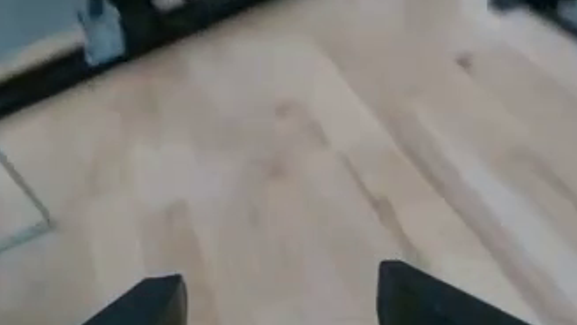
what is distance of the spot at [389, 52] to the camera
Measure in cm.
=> The camera is 60.0 centimetres from the spot at [389, 52].
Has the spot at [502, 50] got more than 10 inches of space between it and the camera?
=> yes
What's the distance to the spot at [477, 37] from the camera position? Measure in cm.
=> Roughly 57.9 centimetres from the viewpoint.
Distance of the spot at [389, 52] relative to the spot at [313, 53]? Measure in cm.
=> Best guess: 8.2 centimetres.
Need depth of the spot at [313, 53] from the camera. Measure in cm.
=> I'd say 63.2 centimetres.
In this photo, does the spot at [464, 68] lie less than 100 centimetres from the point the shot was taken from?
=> yes
